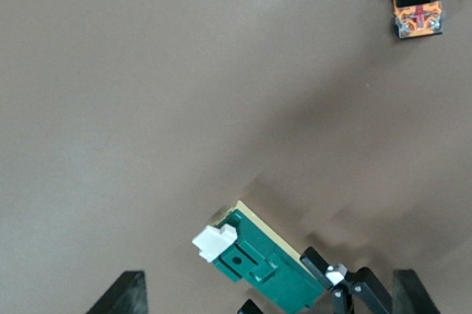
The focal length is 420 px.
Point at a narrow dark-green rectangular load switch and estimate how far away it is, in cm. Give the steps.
Pixel: (245, 249)
Opposite edges: (213, 221), (308, 308)
Span in the image = √((308 − 213)² + (308 − 221)²) = 129 px
True span ≈ 12.6 cm
Depth = focal length × true span ÷ span in the image = 420 × 12.6 ÷ 129 = 41.0 cm
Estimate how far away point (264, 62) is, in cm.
36.4
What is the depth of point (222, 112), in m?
0.381
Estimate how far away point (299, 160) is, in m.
0.392
